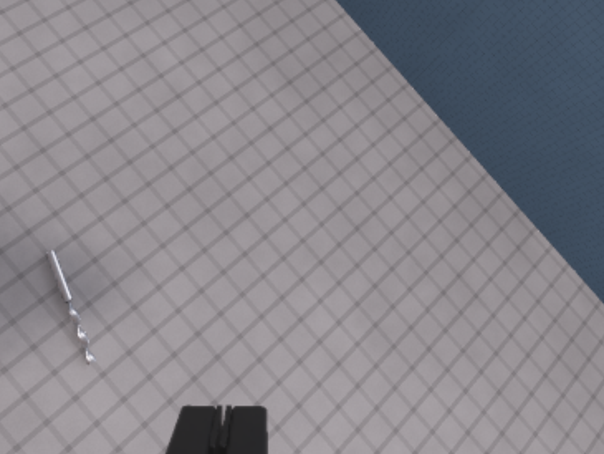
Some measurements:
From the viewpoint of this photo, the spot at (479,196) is 34.2 cm away.
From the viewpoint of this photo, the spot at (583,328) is 34.1 cm away.
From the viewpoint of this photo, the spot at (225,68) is 31.0 cm away.
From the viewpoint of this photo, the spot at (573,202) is 67.7 cm away.
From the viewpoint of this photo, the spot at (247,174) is 29.8 cm away.
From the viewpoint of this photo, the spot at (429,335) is 30.7 cm away.
